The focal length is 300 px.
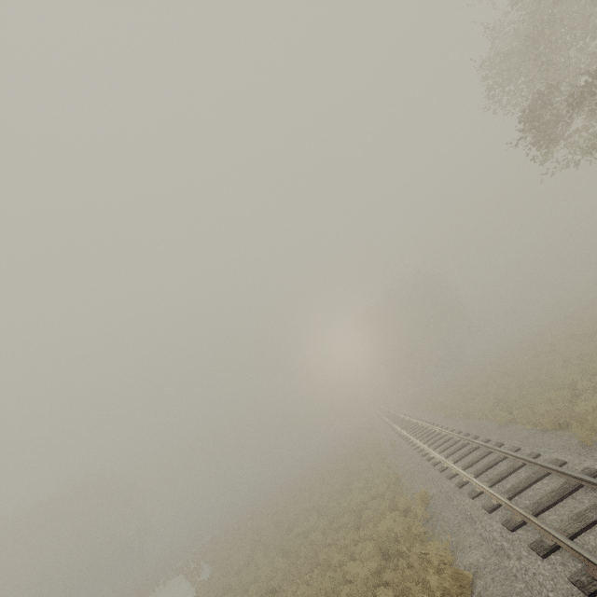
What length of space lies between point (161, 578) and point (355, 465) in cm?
2875

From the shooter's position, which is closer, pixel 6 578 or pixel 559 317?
pixel 559 317

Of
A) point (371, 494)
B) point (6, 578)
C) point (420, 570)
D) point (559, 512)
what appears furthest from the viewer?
point (6, 578)

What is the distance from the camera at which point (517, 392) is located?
18609mm

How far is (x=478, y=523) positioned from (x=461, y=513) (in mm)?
1221

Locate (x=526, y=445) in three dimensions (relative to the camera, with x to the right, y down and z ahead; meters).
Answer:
(7.89, 5.08, 10.33)

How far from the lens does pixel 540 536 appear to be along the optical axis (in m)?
6.10

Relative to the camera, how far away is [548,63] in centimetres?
1170

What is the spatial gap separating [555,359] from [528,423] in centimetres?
1001

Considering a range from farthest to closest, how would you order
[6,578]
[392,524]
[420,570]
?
1. [6,578]
2. [392,524]
3. [420,570]

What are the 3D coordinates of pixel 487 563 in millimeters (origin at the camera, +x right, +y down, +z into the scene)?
(4170, 5859, 6590)

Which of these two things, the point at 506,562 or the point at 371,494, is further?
the point at 371,494

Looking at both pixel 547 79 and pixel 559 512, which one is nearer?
pixel 559 512

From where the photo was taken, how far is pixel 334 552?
11586 mm

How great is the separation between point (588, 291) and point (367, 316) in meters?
31.1
